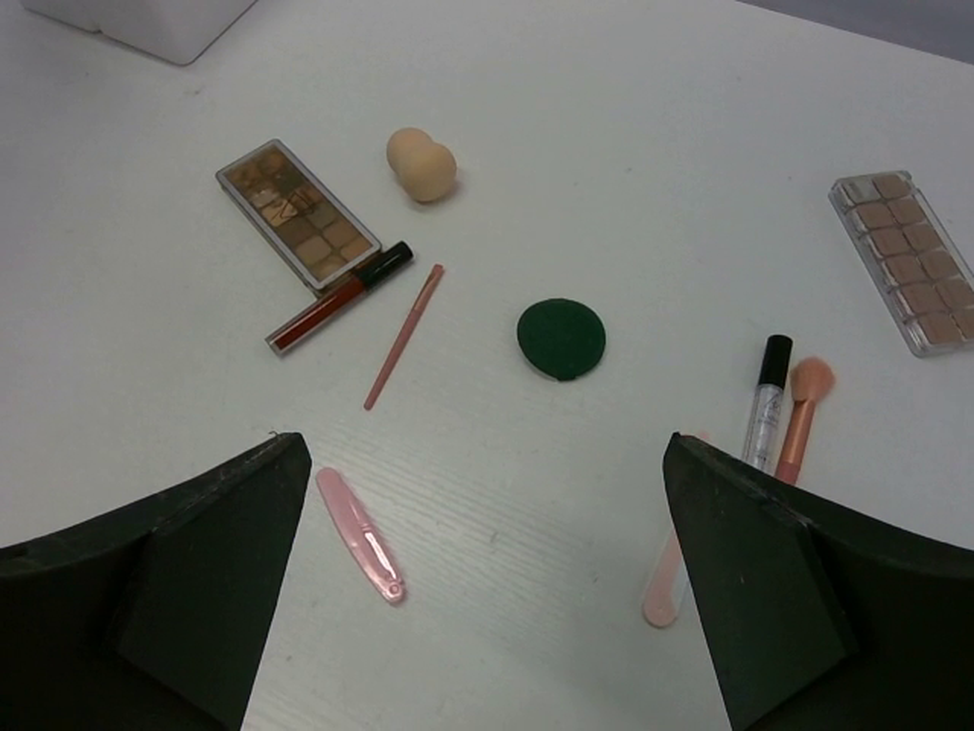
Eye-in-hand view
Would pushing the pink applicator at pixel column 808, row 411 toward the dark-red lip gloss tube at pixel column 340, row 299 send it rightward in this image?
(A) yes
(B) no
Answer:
(B)
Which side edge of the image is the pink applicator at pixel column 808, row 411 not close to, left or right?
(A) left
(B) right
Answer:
(A)
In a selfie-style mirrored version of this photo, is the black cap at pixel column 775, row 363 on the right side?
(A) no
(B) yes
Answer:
(A)
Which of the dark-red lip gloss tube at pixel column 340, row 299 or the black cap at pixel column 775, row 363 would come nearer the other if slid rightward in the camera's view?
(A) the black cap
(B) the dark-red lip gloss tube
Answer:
(B)
